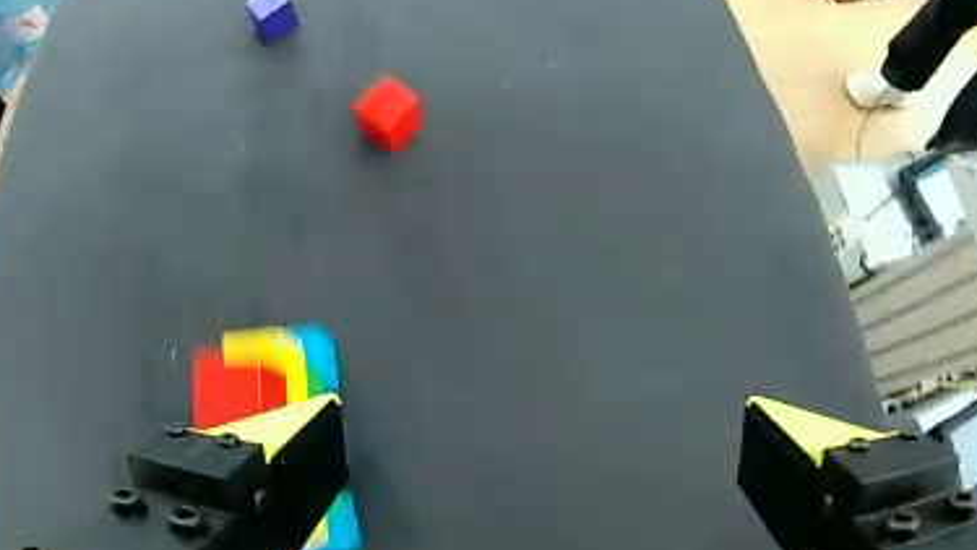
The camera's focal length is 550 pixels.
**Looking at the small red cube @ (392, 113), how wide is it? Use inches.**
1.6 inches.

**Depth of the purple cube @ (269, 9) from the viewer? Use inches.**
14.4 inches.

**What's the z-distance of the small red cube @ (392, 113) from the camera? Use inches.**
13.1 inches.

